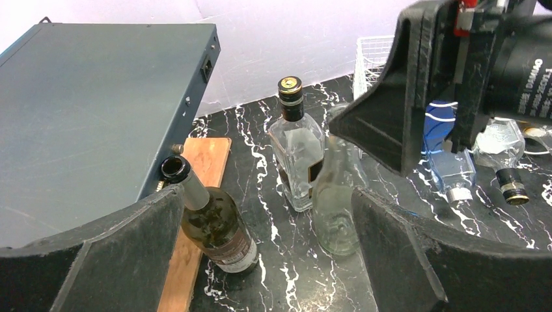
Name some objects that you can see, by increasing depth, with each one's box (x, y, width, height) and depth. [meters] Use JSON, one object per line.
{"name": "gray metal box", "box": [0, 23, 220, 225], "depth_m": 0.299}
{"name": "dark green wine bottle", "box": [161, 155, 97, 118], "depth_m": 0.331}
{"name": "clear glass bottle", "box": [268, 76, 57, 136], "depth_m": 0.380}
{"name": "wooden board", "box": [158, 138, 73, 174], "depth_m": 0.627}

